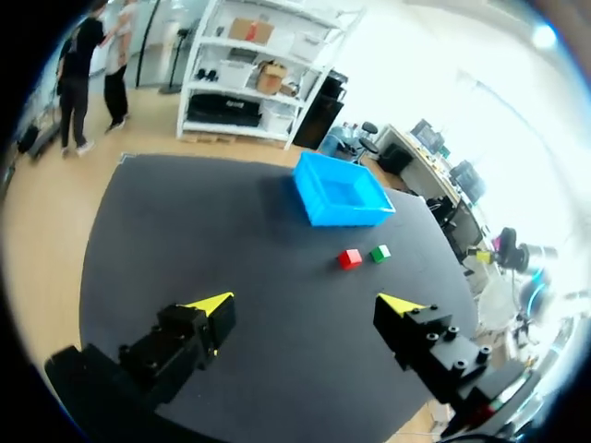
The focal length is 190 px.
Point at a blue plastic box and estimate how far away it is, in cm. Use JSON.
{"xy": [342, 194], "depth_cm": 51.4}
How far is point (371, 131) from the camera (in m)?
2.191
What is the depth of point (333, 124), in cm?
208.0
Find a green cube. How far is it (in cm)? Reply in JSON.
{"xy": [380, 254], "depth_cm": 40.8}
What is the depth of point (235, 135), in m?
1.634
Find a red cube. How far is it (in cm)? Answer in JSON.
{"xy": [349, 258], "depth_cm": 35.3}
